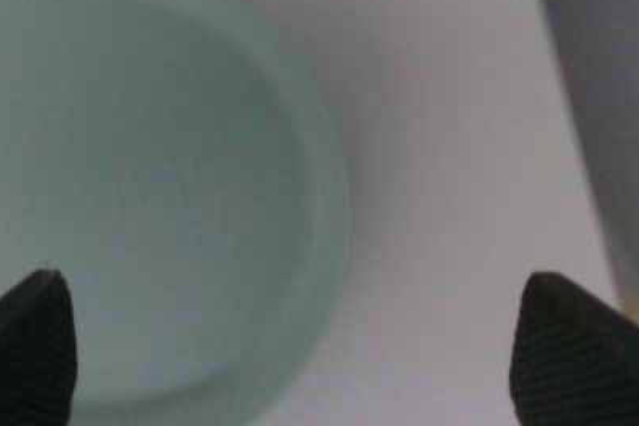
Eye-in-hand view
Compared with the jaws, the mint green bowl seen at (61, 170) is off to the left.
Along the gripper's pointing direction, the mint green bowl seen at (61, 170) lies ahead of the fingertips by 0.14 meters.
